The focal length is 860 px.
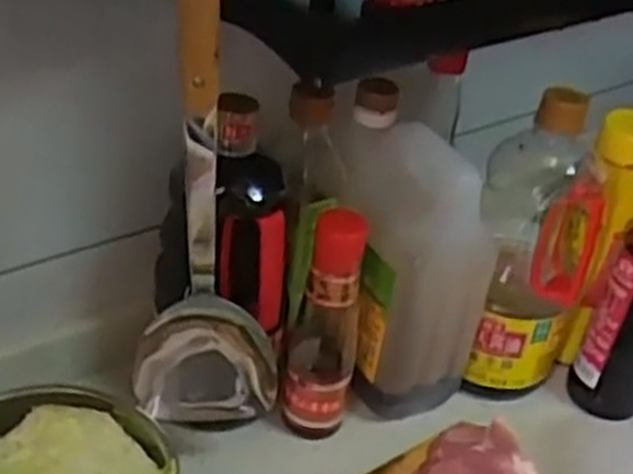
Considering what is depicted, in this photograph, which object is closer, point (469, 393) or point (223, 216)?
point (223, 216)

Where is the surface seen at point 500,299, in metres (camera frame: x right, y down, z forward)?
(0.138, 0.048, 0.662)

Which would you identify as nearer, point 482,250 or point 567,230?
point 482,250

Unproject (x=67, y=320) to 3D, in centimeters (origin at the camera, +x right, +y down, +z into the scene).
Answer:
(-18.8, 6.3, 64.1)

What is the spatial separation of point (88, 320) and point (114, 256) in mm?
53

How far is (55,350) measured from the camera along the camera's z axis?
0.638 metres

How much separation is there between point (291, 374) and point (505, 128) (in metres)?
0.378

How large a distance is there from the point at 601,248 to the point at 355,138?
220 mm

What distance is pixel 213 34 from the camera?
405 millimetres

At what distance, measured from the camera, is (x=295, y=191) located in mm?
609

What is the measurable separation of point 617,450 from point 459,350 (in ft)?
0.518

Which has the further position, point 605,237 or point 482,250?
point 605,237

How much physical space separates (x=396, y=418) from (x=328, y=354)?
0.074 meters

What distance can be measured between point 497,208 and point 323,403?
0.217 metres

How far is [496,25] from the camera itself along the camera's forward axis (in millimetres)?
528

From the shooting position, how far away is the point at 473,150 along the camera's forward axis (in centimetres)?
86.9

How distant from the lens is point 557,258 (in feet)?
2.326

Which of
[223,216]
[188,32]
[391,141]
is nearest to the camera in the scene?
[188,32]

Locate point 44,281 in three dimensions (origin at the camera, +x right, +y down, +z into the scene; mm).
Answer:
(-201, 33, 626)

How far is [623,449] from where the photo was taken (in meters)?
0.700

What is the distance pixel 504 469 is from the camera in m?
0.597

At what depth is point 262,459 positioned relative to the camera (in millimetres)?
643

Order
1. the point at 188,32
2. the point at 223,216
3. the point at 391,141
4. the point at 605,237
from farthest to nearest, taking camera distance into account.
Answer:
the point at 605,237 > the point at 391,141 > the point at 223,216 > the point at 188,32
